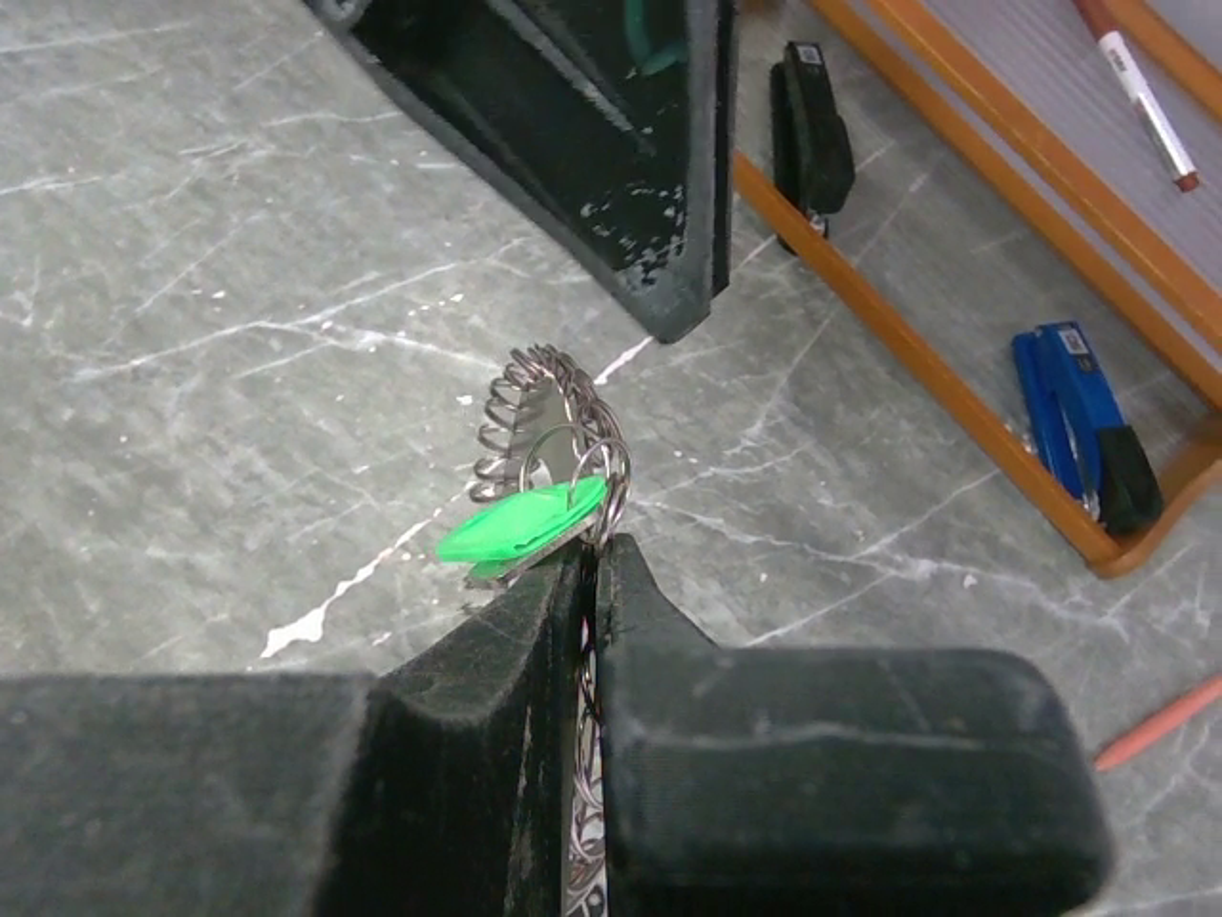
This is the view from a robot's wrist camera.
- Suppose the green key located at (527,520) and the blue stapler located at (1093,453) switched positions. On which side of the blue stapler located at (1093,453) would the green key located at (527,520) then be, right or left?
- right
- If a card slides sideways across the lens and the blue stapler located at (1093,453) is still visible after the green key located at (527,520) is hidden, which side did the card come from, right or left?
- left
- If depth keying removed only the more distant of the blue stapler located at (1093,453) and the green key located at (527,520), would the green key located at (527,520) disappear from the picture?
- no
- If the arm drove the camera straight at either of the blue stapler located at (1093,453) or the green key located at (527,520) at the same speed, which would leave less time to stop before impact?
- the green key
